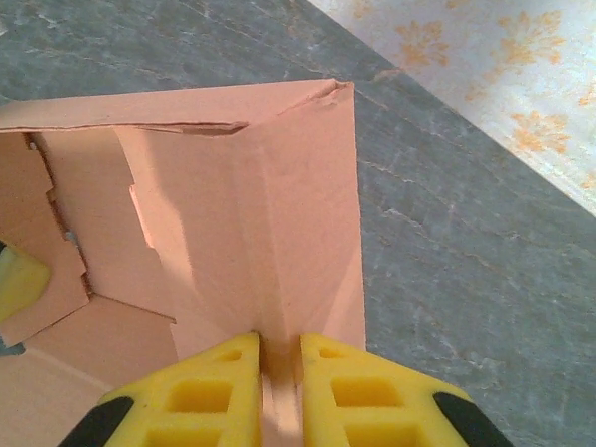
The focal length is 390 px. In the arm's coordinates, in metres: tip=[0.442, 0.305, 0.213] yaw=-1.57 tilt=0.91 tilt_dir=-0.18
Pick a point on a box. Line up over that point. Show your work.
Box: pixel (256, 196)
Spot straight below the gripper: (280, 350)
Offset right in the image: about -0.011 m
Offset up in the image: about 0.027 m
Image right, in the arm's axes = (cos(yaw), sin(yaw)) = (cos(-1.57), sin(-1.57)) = (0.001, -1.000)
Image up, in the arm's axes = (-sin(yaw), cos(yaw)) = (1.000, 0.001)
Move = offset right * image right + offset up * image up = -0.011 * (0.001, -1.000) + 0.027 * (1.000, 0.001) = (0.027, 0.011) m
Target = tip + move = (0.442, 0.305) + (0.027, 0.011) = (0.469, 0.316) m
Length of the move = sqrt(0.027^2 + 0.011^2) = 0.029 m
Lined up before the move (within 0.02 m)? 0.029 >= 0.02, so no
